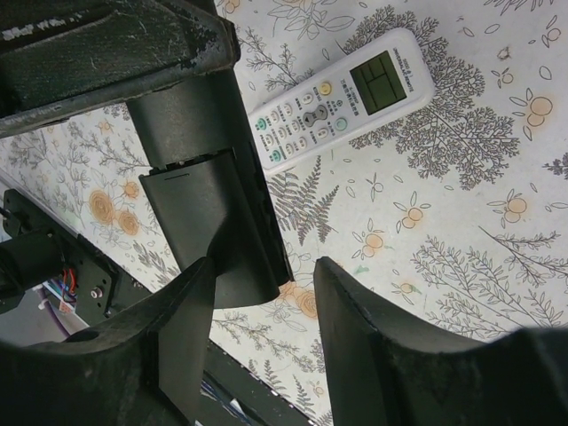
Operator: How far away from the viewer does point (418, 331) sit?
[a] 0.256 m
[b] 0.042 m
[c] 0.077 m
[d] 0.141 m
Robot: [c] 0.077 m
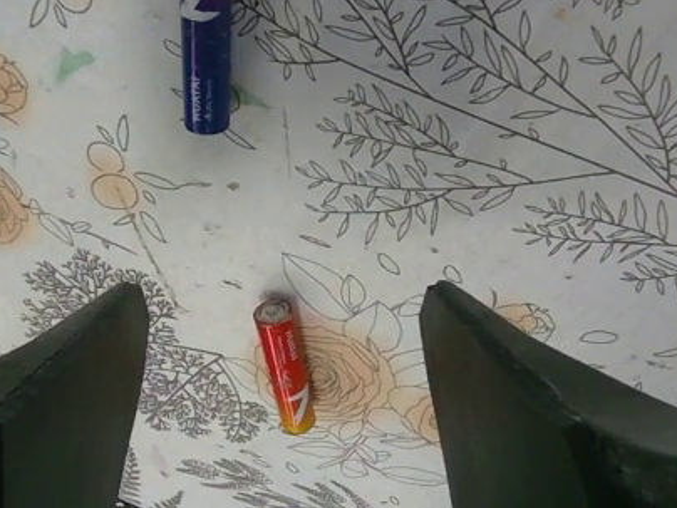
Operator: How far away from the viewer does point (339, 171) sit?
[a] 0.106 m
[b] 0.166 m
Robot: [b] 0.166 m
